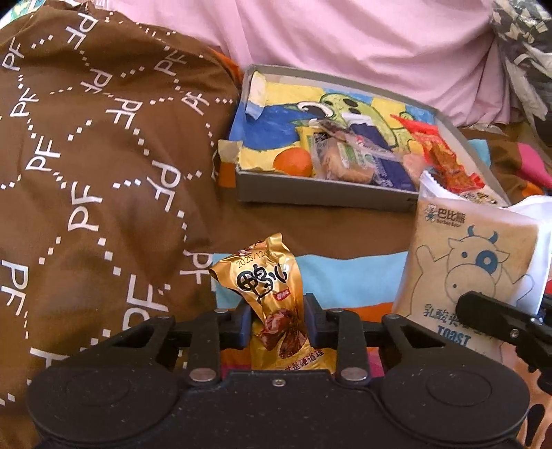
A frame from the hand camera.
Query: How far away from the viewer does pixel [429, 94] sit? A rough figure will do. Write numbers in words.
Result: Thirty-eight centimetres.
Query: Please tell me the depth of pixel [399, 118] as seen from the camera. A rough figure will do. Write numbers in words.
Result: Twenty-seven centimetres.
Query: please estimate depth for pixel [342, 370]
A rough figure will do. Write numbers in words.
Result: Six centimetres.
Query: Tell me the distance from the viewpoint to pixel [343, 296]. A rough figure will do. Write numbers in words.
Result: Nineteen centimetres.
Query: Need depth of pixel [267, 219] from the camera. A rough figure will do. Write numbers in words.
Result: Twenty-two centimetres.
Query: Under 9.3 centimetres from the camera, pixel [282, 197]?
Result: No.
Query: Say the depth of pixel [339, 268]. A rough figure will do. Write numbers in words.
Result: Twenty centimetres.
